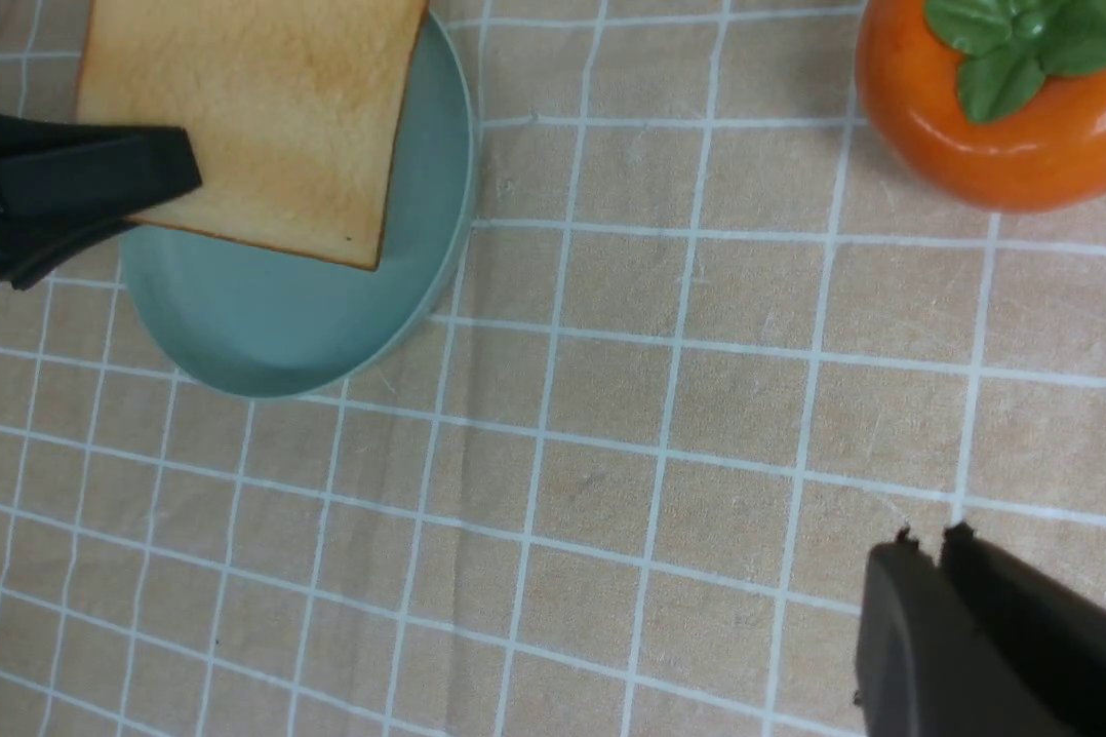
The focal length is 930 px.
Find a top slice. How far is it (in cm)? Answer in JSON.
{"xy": [268, 73], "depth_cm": 33.6}
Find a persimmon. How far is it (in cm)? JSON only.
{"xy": [1024, 114], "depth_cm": 24.8}
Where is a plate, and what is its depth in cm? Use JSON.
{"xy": [268, 321], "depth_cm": 41.5}
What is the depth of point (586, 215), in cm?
36.5
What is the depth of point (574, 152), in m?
0.37
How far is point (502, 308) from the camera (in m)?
0.38
